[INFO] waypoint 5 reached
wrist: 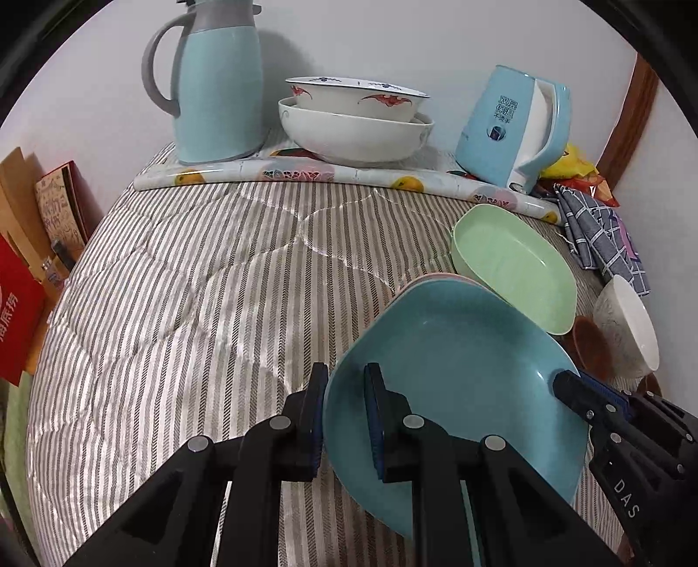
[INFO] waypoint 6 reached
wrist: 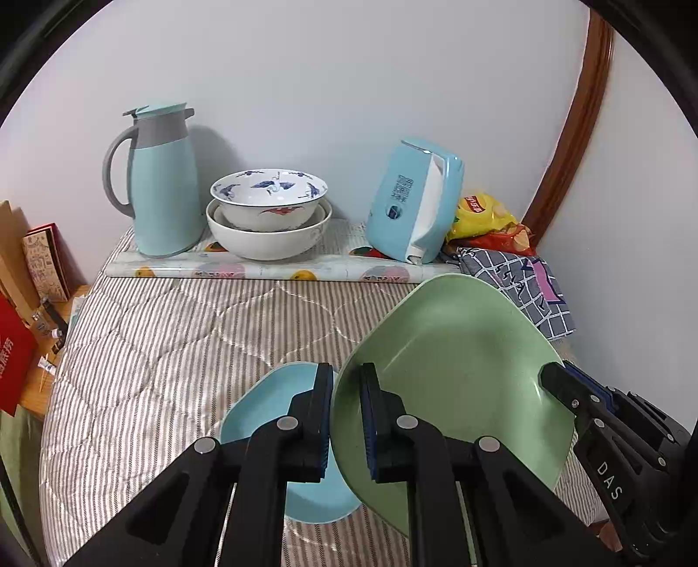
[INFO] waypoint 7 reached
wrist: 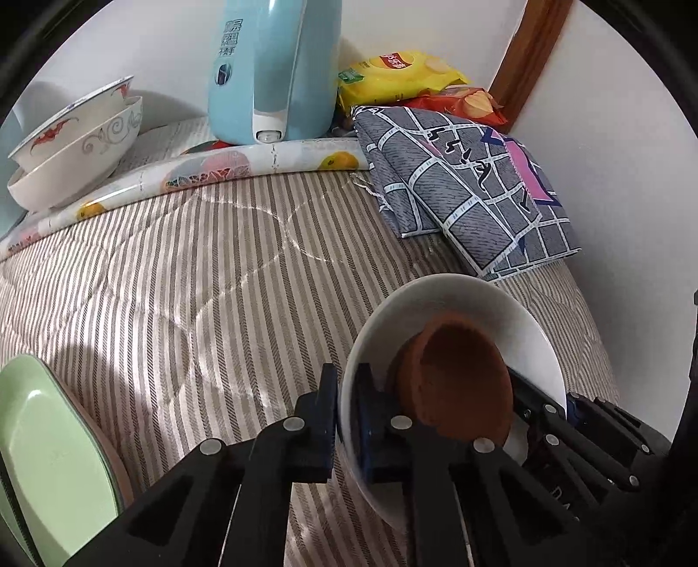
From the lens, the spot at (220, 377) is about 5.4 in away.
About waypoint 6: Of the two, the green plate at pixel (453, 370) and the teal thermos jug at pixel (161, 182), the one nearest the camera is the green plate.
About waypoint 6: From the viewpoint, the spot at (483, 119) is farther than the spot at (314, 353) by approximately 3.9 in.
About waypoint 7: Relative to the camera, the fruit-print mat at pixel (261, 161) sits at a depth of 7.9 in.
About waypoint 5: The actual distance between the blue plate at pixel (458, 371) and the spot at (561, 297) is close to 7.0 in.
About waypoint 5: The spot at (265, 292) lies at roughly 7.4 in from the camera.
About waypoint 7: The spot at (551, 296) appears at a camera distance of 9.4 in.
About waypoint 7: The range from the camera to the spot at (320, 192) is 8.8 in.
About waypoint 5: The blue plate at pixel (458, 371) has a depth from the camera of 5.7 in.
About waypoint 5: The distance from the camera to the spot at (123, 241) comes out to 7.8 in.
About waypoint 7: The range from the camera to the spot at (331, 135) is 10.4 in.
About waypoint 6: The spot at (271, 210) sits 12.6 in from the camera.
